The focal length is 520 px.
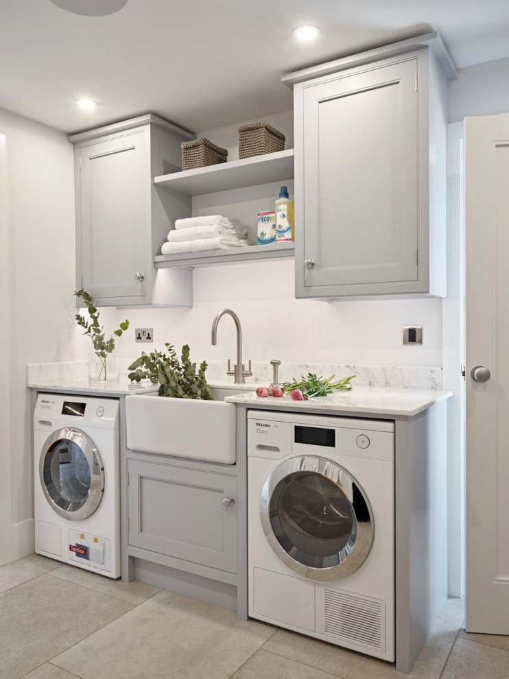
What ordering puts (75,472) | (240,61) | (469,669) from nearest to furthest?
(469,669)
(240,61)
(75,472)

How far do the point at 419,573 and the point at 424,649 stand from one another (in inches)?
12.1

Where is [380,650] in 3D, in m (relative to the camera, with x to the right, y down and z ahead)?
(0.44, 1.09, 1.82)

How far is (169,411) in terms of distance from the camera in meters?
2.30

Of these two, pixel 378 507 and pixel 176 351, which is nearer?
pixel 378 507

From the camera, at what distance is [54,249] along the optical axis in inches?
118

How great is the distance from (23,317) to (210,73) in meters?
1.59

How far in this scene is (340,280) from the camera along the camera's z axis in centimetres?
222

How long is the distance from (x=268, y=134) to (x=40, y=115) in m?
1.28

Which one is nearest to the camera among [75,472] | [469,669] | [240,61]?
[469,669]

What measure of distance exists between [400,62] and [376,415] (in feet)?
4.60

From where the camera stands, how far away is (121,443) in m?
2.49

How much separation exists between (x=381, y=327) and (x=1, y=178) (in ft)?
6.83

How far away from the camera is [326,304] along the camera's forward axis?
8.58 ft

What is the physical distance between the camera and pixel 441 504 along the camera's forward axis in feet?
7.28

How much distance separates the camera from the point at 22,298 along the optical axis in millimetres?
2811

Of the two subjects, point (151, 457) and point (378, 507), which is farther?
point (151, 457)

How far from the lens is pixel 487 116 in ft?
6.54

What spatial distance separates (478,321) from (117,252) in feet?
6.25

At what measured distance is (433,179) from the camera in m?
2.10

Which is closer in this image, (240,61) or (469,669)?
(469,669)

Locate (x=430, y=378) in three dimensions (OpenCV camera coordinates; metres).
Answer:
(0.80, 0.18, 2.35)

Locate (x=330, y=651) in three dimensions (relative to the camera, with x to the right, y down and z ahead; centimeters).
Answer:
(28, 114, 190)
